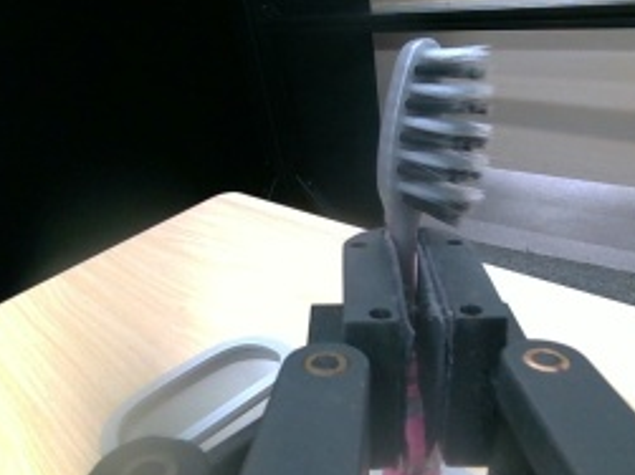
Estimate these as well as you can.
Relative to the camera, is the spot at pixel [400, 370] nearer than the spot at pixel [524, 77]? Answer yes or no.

yes

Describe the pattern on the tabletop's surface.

Light wood grain.

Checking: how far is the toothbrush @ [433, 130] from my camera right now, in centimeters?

9.0 centimetres

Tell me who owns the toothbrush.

Can't tell from the photo.

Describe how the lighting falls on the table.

Very bright, washed out in places.

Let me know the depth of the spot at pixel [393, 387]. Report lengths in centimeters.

7.9 centimetres

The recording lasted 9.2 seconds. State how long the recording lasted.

9.2 seconds.

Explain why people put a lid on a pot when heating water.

A lid traps heat and steam, so the water boils faster.

